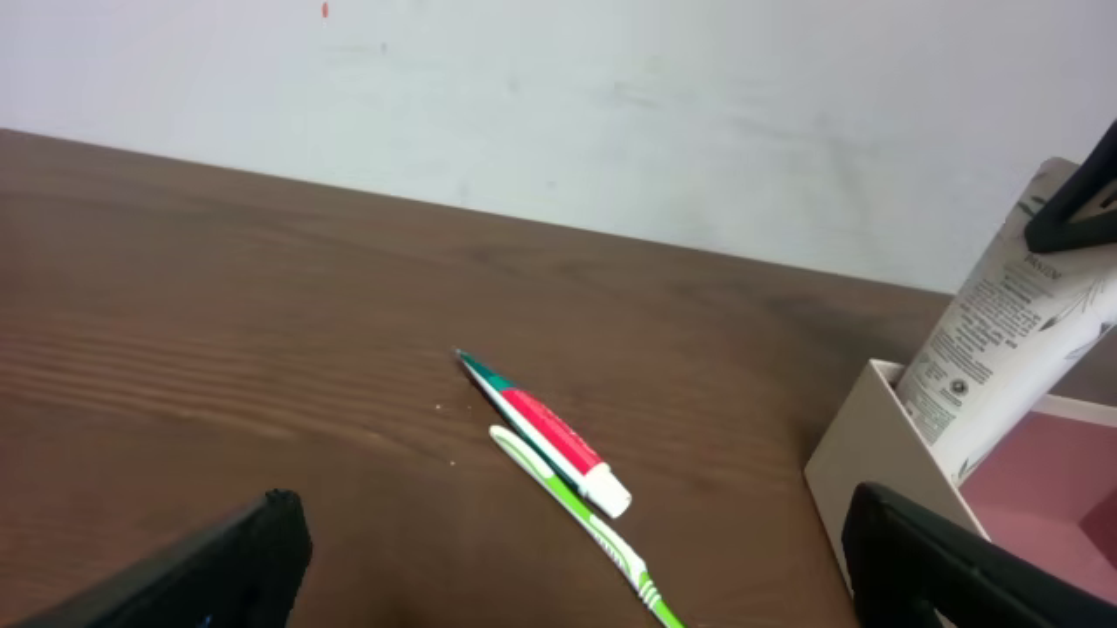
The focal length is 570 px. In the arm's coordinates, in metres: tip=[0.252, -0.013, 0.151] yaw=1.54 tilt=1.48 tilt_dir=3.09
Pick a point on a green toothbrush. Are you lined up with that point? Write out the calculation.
Green toothbrush: at (630, 564)
Going straight down, the gripper lands: below the picture
Gap right in the picture ~ 0.068 m
Gap up in the picture ~ 0.107 m
Picture right, in the arm's axes = (cos(yaw), sin(yaw)) = (cos(1.54), sin(1.54)) = (0.031, 1.000)
Picture up, in the arm's axes = (-sin(yaw), cos(yaw)) = (-1.000, 0.031)
Move = gap right * picture right + gap up * picture up = 0.068 * (0.031, 1.000) + 0.107 * (-1.000, 0.031) = (-0.105, 0.071) m
Target = tip + move = (0.252, -0.013) + (-0.105, 0.071) = (0.147, 0.058) m
Length of the move = sqrt((-0.105)**2 + 0.071**2) = 0.127 m
Lined up (within 0.02 m)? 0.127 >= 0.02, so no
